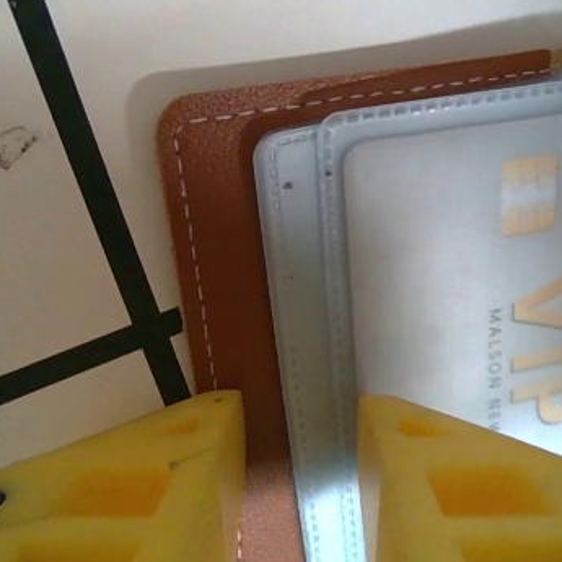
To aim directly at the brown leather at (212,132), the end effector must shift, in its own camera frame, up.
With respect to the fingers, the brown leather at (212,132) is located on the left.
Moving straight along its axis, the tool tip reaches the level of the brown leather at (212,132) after 0.7 centimeters.
